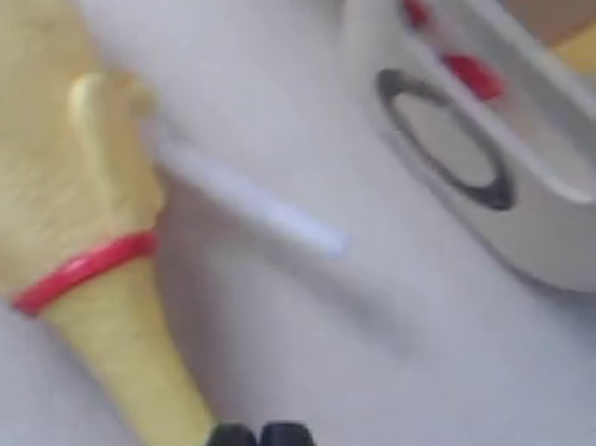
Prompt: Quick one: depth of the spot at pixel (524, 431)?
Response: It's 31.8 centimetres away.

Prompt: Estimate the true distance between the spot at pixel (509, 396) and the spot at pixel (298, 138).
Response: Around 12.9 centimetres, point to point.

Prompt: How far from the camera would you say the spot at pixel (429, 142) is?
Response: Roughly 30.3 centimetres from the viewpoint.

